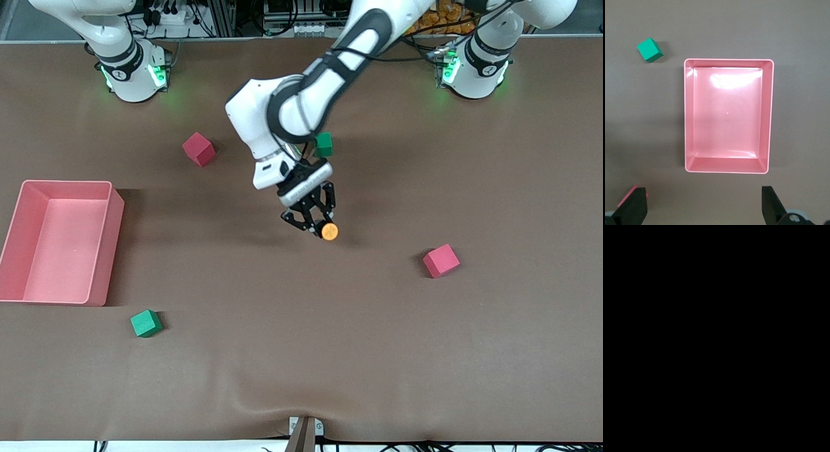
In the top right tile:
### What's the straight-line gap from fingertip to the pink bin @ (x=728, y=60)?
Distance is 42.6 centimetres.

